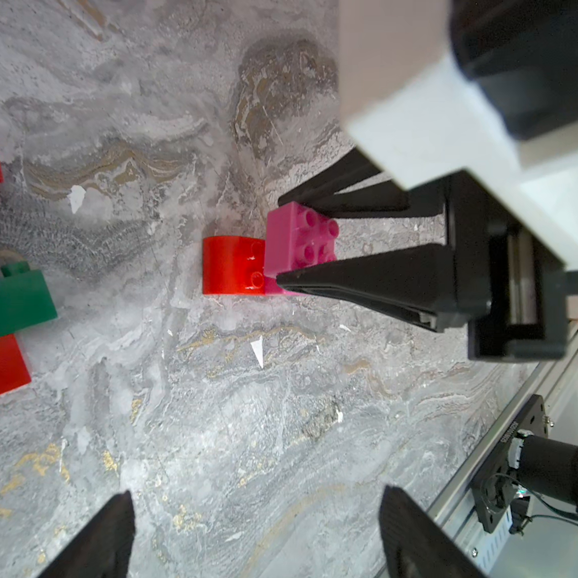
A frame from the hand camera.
In the photo, the pink brick at (302, 233) is found to the right of the gripper.
Seen from the wrist camera, the pink brick at (302, 233) sits off the gripper axis vertically, at 4.4 centimeters up.
The remaining forward travel before the fingers are even with the pink brick at (302, 233) is 10.2 centimeters.
